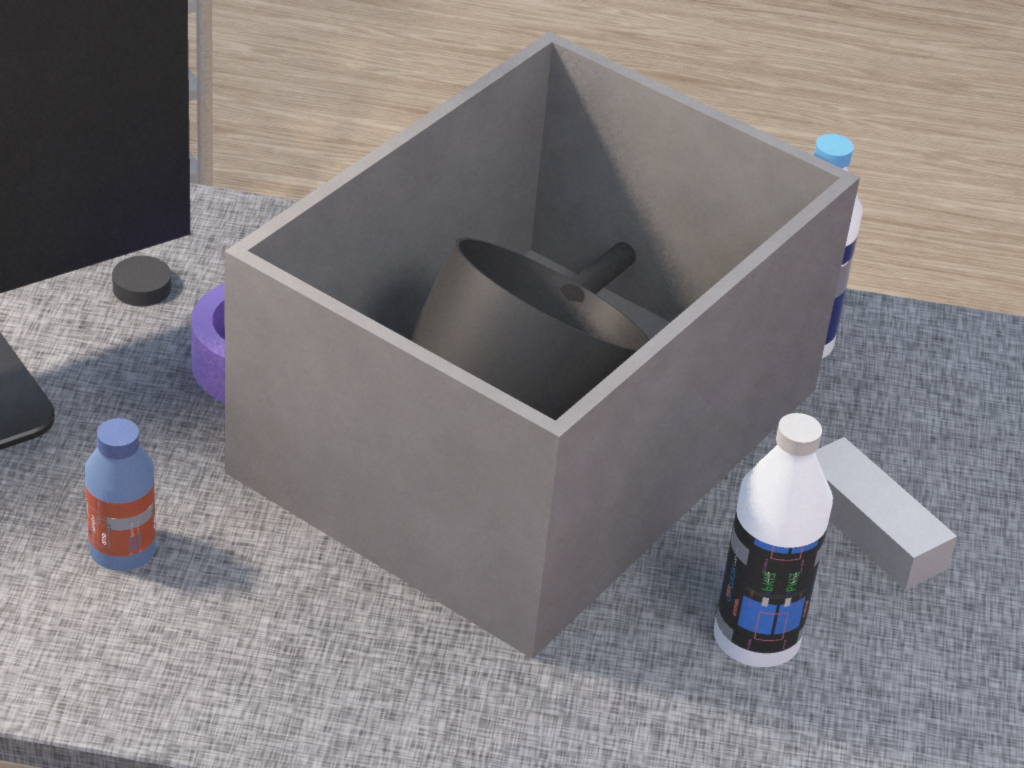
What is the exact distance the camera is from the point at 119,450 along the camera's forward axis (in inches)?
68.70

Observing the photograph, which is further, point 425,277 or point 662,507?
point 425,277

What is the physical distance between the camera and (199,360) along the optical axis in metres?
1.957

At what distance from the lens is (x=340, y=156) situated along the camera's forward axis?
3718mm

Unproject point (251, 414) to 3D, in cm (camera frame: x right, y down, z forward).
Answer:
(-19.7, 2.3, 183.7)

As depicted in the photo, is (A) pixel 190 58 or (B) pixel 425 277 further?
(A) pixel 190 58

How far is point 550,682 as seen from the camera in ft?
5.773

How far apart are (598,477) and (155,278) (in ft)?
1.680

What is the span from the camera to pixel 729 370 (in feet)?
6.041

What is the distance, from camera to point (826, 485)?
1.706 metres

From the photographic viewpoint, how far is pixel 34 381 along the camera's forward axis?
1948mm

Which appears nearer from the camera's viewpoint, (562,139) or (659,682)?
(659,682)

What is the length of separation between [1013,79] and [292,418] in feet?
8.167

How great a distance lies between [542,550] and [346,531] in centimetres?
19.9

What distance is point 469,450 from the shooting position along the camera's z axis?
1698 millimetres

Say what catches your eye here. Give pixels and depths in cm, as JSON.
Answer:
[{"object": "bottle", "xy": [775, 549], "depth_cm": 170.8}, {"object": "cap", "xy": [141, 281], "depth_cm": 204.4}]

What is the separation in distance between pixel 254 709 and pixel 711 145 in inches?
23.22

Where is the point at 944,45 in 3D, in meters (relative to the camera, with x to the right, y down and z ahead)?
(0.729, -0.570, 4.090)
